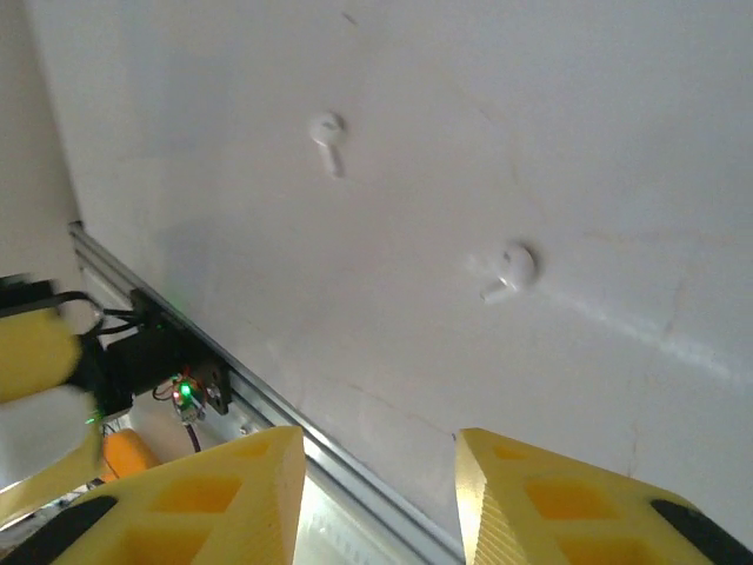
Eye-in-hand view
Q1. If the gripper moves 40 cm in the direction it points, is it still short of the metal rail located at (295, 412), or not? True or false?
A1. False.

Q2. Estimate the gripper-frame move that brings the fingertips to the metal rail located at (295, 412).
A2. Left by 6.9 cm, then down by 19.8 cm, then forward by 22.6 cm.

